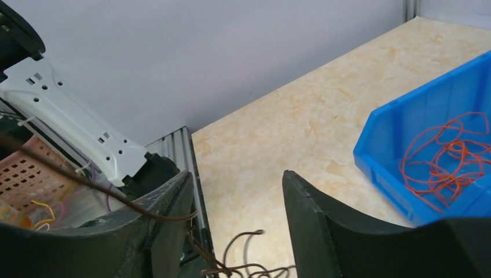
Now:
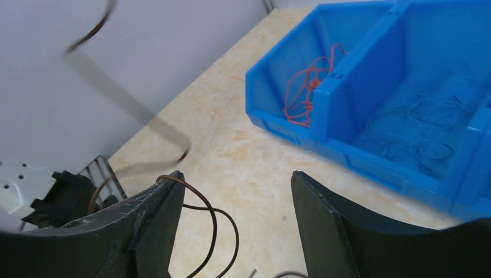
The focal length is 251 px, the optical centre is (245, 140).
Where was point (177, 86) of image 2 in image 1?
[277, 78]
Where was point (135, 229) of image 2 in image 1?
on the gripper
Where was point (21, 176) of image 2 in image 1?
[120, 151]
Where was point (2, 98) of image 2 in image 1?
[125, 56]
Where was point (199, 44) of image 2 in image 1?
[314, 41]
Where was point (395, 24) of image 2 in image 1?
out of view
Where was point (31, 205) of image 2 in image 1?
[122, 180]
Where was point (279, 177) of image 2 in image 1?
hidden
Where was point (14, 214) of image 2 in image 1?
[111, 181]
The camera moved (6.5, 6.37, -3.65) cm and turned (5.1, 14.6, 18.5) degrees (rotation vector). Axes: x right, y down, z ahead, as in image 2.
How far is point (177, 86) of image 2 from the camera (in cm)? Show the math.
Same point in image 1: (277, 78)
Lens distortion: small
Corrected for the turn = (277, 78) rotated by (-5.1, -14.6, -18.5) degrees = (196, 104)
Shift in x = 196 - 177 = 19 px
Pixels from centre = 196 - 245 = -49 px
Depth = (focal length * move right - pixels from centre * move ahead) / shift = (251 * 6.5 - (-49) * (-3.65)) / 19 = (1631.5 - 178.85) / 19 = 1452.65 / 19 = 76.5 cm
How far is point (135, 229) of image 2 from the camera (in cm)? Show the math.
Same point in image 1: it moves with the camera, so can't triangulate
Estimated depth: about 8.2 cm
